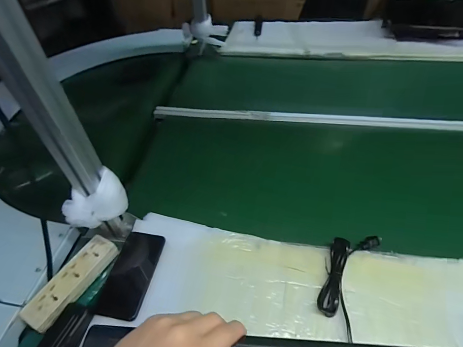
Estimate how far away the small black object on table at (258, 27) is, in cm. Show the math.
Opposite edges: (259, 19), (256, 36)
Real size: about 8.3 cm
Size in pixels = sqrt((259 - 256)^2 + (36 - 19)^2) = 17 px
Focal length: about 280 px
Depth = focal length * real size / size in pixels = 280 * 8.3 / 17 = 136.7 cm
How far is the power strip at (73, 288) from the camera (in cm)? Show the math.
Opposite edges: (111, 241), (28, 325)
Real size: about 20.7 cm
Size in pixels = sqrt((111 - 28)^2 + (325 - 241)^2) = 118 px
Depth = focal length * real size / size in pixels = 280 * 20.7 / 118 = 49.1 cm
